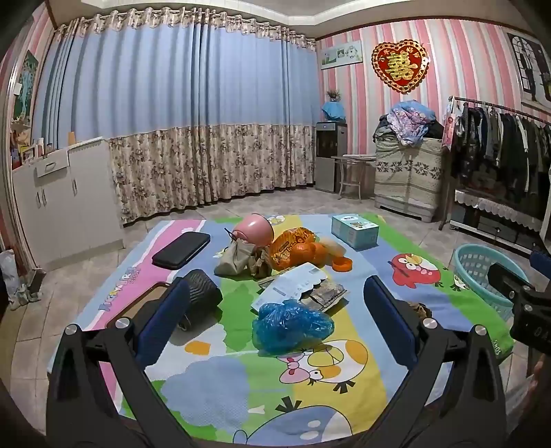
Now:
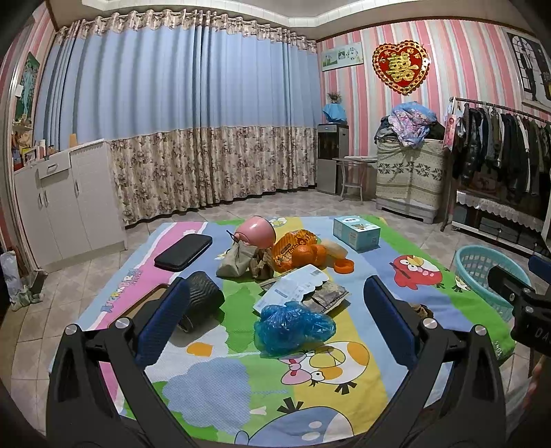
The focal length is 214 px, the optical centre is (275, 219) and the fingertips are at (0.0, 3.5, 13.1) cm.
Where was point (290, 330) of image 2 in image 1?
[288, 329]
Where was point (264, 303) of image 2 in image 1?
[262, 301]
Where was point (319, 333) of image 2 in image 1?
[317, 331]
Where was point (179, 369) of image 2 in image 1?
[177, 368]
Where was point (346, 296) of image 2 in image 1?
[344, 294]
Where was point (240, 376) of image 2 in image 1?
[238, 375]
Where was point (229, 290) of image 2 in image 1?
[228, 288]
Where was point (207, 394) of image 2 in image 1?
[205, 393]
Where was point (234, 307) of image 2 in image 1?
[232, 306]
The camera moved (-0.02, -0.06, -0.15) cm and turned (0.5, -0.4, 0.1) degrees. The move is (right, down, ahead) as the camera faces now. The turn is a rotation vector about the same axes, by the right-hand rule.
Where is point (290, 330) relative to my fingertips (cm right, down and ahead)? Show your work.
Same point in image 1: (288, 329)
Lens distortion: too large to triangulate
Depth ≈ 20.5 cm
Right of the camera ≈ 1.6 cm
Down from the camera ≈ 11.9 cm
Offset = (right, down, depth) - fingertips = (1.6, 11.9, 20.5) - (0.0, 3.5, 13.1) = (1.6, 8.4, 7.4) cm
Between the fingers? no
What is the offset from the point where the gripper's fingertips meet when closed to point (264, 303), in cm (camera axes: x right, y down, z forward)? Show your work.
Same point in image 1: (262, 301)
Lens distortion: small
Without the rotation = (262, 301) rotated by (-0.5, 0.4, -0.1) degrees = (264, 303)
Disparity in x = 264 - 264 = 0 px, too small to triangulate
Depth ≈ 29.1 cm
Right of the camera ≈ -1.5 cm
Down from the camera ≈ 12.2 cm
Offset = (right, down, depth) - fingertips = (-1.5, 12.2, 29.1) - (0.0, 3.5, 13.1) = (-1.5, 8.7, 16.0) cm
Between the fingers? no
